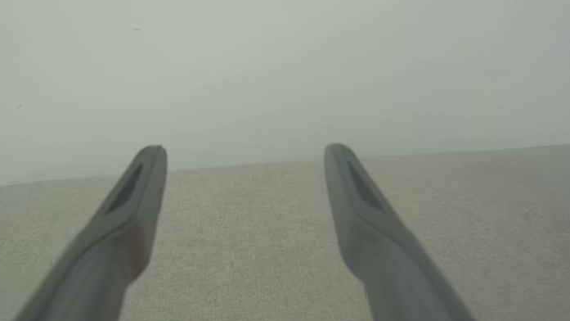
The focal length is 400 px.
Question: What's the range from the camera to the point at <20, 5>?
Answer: 56.6 cm

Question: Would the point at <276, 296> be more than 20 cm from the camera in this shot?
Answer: yes

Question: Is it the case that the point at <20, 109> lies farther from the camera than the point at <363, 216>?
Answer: yes

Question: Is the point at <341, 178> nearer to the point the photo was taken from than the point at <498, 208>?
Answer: yes

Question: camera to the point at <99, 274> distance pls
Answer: 7.1 cm

